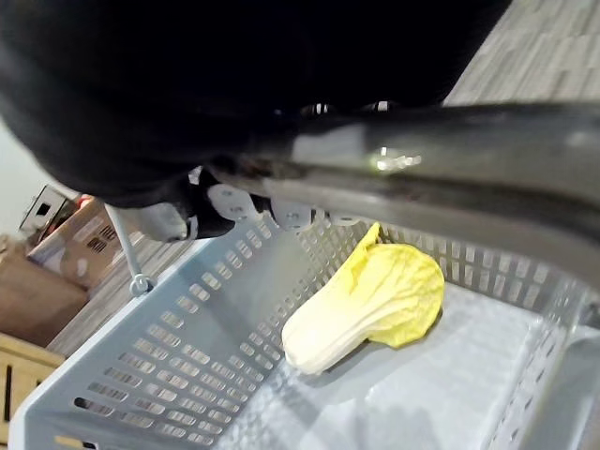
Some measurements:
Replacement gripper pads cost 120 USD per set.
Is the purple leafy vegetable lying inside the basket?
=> There's a leafy vegetable in the basket, but it's yellow and white, not purple.
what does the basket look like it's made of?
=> It looks like plastic.
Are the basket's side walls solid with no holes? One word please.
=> No
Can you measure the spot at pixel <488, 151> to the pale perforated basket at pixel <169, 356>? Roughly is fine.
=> The distance of the spot at pixel <488, 151> from the pale perforated basket at pixel <169, 356> is about 250 mm.
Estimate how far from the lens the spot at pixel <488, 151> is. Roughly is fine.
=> In this image, the depth of the spot at pixel <488, 151> is roughly 41 mm.
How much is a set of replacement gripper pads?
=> 120 USD per set
